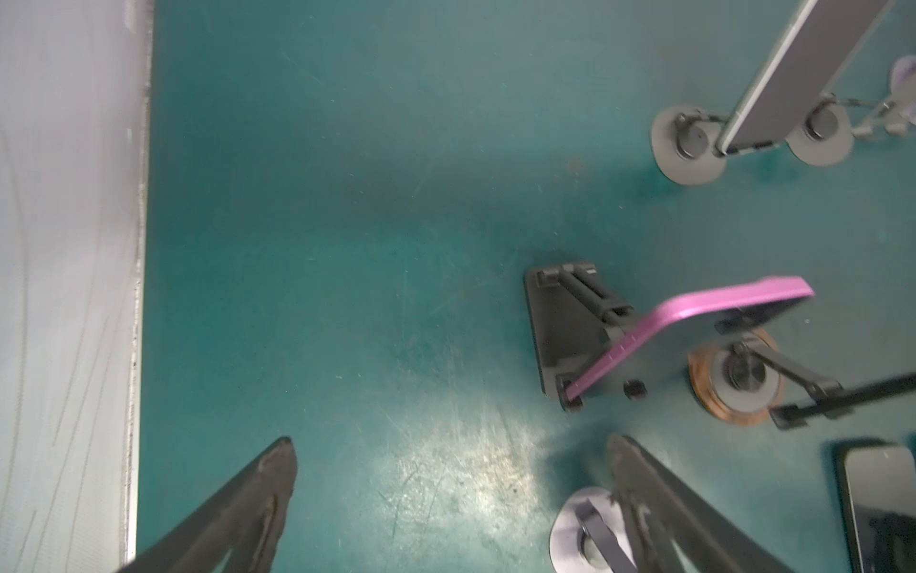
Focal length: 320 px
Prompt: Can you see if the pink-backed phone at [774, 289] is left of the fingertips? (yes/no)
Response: No.

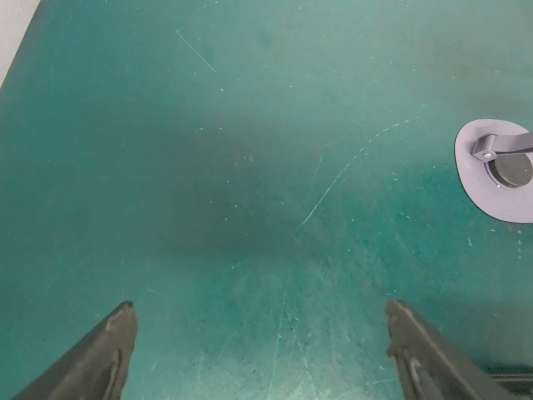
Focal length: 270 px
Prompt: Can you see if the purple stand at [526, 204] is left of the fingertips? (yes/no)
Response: No.

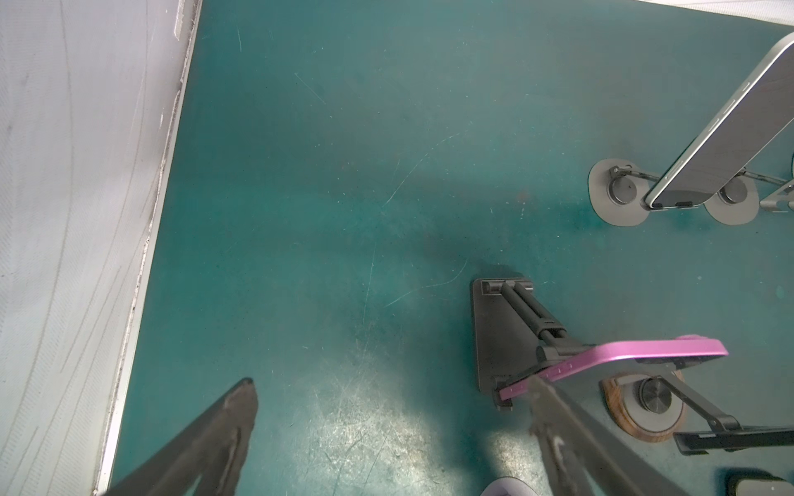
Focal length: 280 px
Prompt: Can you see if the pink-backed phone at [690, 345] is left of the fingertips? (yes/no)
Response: No.

